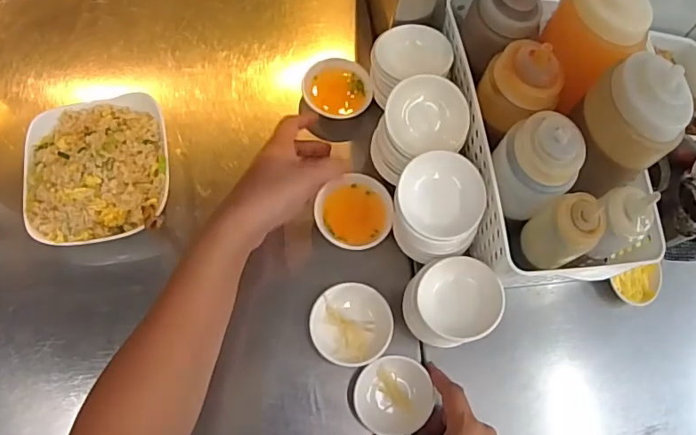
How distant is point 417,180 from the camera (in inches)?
17.26

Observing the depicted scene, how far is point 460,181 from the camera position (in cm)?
44.6

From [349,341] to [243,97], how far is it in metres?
0.270

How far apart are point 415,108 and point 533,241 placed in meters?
0.150

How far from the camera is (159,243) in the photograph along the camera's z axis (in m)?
0.514

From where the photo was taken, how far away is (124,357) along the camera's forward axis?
348 mm

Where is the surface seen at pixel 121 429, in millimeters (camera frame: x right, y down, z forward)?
(-151, 142, 326)

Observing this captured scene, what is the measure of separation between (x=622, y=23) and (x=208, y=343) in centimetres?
40.1

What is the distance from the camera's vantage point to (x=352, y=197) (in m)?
0.522

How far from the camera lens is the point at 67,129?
0.484 m

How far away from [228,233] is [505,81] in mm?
247

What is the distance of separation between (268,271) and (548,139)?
1.001 ft

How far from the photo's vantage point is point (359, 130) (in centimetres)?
56.7

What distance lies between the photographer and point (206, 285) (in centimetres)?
38.2

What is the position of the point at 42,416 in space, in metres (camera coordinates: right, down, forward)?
(-0.287, 0.187, 0.438)

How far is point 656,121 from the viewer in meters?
0.343

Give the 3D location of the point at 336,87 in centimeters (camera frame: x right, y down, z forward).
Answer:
(-1.1, -13.3, 55.4)

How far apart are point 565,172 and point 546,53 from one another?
3.71 inches
